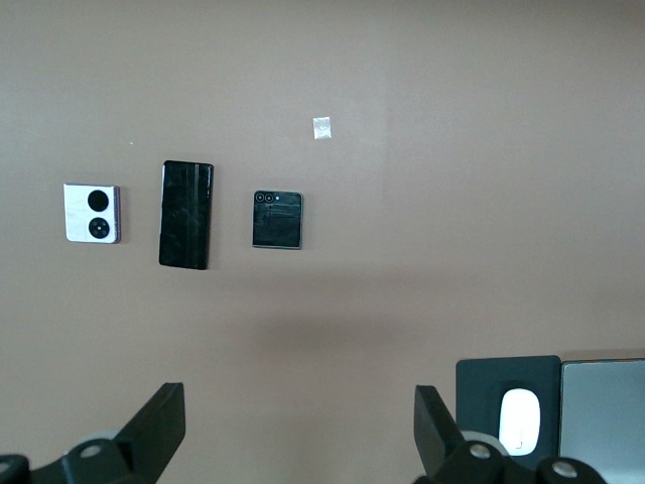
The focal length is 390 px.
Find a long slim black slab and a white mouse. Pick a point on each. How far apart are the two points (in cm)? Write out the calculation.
Long slim black slab: pixel (185, 215), depth ≈ 57.3 cm
White mouse: pixel (517, 421), depth ≈ 59.8 cm
Offset in the image plane ≈ 59.3 cm
Depth offset = 59.8 - 57.3 = 2.5 cm
Straight-line distance = sqrt(offset in the image plane^2 + depth offset^2) = sqrt(59.3^2 + 2.5^2) = 59.4 cm
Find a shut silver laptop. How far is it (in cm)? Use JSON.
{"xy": [604, 419], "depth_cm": 59.7}
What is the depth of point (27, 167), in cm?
57.6
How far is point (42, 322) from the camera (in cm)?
61.3
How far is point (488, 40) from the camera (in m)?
0.533
